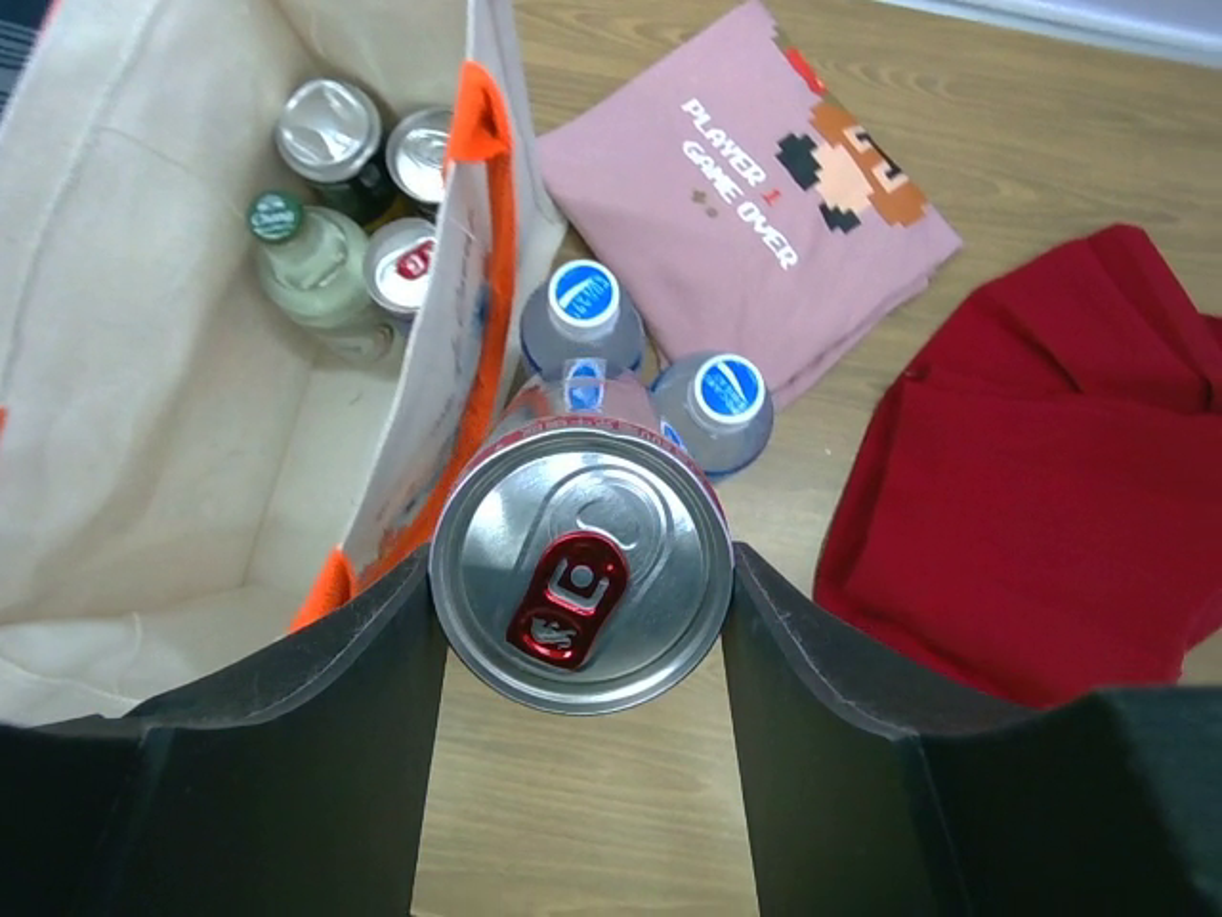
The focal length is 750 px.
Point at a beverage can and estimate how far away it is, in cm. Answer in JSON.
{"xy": [583, 554], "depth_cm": 12.4}
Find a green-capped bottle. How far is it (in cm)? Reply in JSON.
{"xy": [312, 249], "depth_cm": 37.9}
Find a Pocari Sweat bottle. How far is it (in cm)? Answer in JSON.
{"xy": [711, 396], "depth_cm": 31.3}
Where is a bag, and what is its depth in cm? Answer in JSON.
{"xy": [193, 453], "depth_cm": 41.5}
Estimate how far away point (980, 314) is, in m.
0.53
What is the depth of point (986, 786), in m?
0.05
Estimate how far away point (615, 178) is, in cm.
52.1
